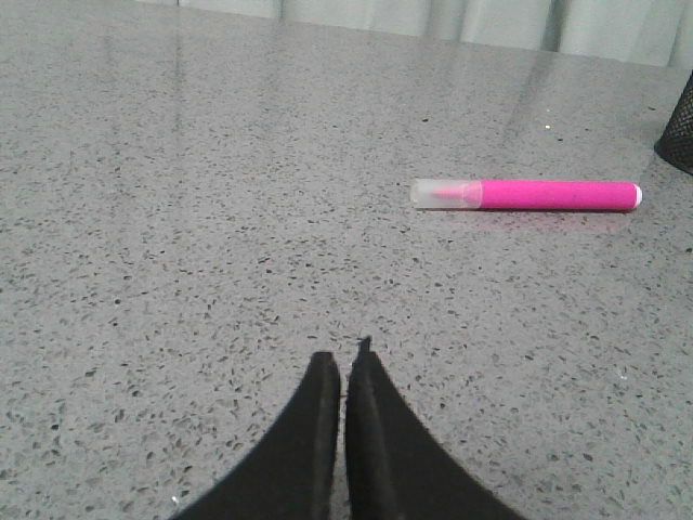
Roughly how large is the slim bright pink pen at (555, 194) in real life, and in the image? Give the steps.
Real size ≈ 13.3 cm
Endpoints: (410, 193), (641, 196)
Size in the image = √((641 - 410)² + (196 - 193)²) = 231 px
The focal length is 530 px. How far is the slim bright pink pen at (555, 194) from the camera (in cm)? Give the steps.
Distance = focal length · real size / size in the image = 530 · 13.3 / 231 = 30.5 cm
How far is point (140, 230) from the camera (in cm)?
23.4
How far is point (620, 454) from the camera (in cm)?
17.0
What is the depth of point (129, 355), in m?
0.177
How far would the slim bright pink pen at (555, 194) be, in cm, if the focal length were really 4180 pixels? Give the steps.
Distance = focal length · real size / size in the image = 4180 · 13.3 / 231 = 240.7 cm
